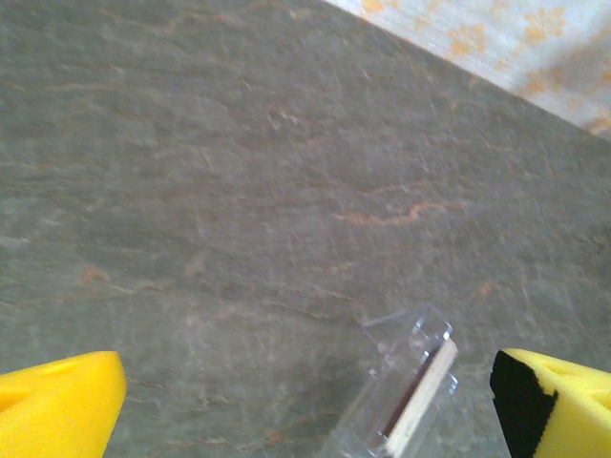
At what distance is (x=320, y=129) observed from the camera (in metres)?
0.41

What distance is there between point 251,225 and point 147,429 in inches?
6.85

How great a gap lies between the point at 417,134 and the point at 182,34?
0.29m

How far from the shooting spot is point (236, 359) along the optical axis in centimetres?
29.0

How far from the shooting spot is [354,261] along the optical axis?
0.36 metres

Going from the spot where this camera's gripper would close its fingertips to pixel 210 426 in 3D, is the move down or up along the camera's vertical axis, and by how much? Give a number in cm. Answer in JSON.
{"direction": "down", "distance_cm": 10.6}

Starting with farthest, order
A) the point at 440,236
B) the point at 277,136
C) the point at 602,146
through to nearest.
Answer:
the point at 602,146 > the point at 440,236 > the point at 277,136

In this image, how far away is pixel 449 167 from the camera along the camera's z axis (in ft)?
1.52

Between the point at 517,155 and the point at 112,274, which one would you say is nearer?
the point at 112,274

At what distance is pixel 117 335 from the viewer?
26.7 cm

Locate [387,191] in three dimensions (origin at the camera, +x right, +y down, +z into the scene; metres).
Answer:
(0.094, -0.042, 0.411)

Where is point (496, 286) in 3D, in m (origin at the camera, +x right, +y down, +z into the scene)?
(0.218, 0.063, 0.416)

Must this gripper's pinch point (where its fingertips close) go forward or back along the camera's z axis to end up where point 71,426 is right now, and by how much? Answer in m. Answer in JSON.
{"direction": "back", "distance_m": 0.018}

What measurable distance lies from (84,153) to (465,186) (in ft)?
1.35

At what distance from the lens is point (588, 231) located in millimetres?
518

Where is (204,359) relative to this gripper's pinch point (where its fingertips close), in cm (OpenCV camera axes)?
(-7.4, 6.3, 18.8)

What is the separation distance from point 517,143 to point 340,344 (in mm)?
414

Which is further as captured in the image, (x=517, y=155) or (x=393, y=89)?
(x=517, y=155)

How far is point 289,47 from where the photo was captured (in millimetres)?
443

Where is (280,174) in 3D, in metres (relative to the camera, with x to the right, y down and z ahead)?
(-0.020, -0.055, 0.370)

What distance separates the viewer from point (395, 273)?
37.4 centimetres

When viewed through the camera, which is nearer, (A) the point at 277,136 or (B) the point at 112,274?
(B) the point at 112,274

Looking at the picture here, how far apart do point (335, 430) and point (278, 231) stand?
0.565 feet

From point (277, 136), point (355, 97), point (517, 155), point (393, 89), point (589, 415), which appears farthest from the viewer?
point (517, 155)

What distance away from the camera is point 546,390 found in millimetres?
73

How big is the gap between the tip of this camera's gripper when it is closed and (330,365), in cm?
23.6

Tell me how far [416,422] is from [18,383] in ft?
0.68
